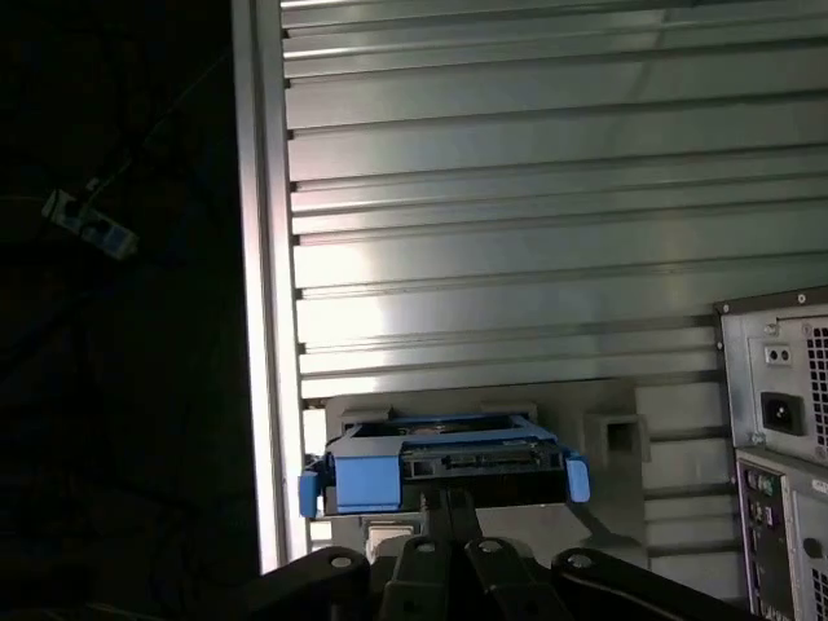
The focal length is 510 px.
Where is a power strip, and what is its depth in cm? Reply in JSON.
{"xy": [89, 224], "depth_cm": 121.8}
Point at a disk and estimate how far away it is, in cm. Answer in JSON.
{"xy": [440, 456], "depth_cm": 21.2}
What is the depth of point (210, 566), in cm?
118.6
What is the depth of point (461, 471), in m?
0.21
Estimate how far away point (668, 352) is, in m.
0.36
